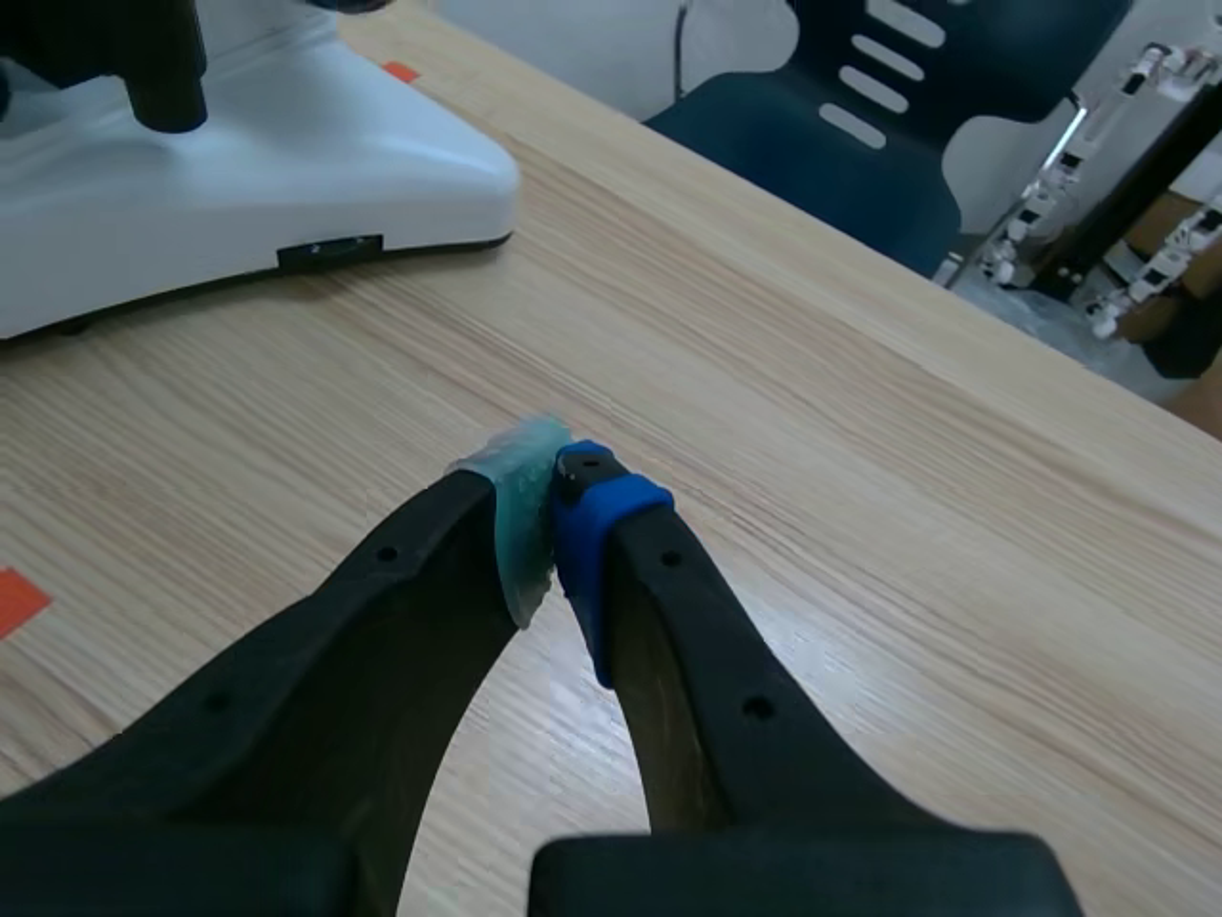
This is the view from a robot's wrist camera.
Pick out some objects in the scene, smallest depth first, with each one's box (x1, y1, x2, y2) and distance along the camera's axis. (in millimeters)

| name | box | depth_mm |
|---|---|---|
| red tape piece | [0, 567, 52, 640] | 224 |
| white microscope base | [0, 25, 519, 340] | 289 |
| dark blue plastic chair | [647, 0, 1130, 275] | 1108 |
| cardboard box | [1117, 296, 1180, 344] | 1609 |

